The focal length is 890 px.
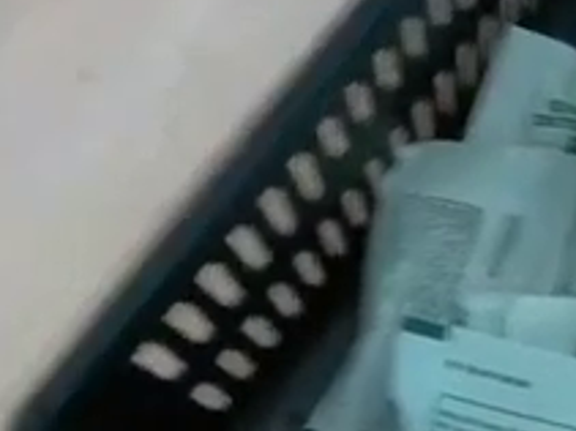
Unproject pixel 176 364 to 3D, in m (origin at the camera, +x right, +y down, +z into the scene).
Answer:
(-0.016, 0.022, 0.131)

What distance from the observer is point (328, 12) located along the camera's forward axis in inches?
7.38

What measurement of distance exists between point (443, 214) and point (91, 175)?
0.070 meters

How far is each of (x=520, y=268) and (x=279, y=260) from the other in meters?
0.038

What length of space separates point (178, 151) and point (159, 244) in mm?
62

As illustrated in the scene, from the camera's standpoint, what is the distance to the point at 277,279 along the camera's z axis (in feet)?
0.477

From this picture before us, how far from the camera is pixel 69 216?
17.7 centimetres

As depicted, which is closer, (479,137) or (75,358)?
(75,358)

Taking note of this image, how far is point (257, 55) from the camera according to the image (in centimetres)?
18.5

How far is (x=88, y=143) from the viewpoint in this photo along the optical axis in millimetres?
181

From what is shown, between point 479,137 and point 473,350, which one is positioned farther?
point 479,137

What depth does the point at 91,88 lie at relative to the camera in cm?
18.5

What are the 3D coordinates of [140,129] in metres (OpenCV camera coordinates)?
(-0.028, -0.016, 0.181)

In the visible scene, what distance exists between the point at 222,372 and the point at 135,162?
0.169ft

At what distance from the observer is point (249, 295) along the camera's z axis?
14.1 centimetres

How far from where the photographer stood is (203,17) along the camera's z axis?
0.618 ft

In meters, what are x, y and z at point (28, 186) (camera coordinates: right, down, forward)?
(-0.048, -0.005, 0.179)

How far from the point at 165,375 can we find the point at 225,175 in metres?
0.031

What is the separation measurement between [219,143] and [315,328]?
0.139 feet

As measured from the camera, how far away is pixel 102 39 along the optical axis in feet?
0.616
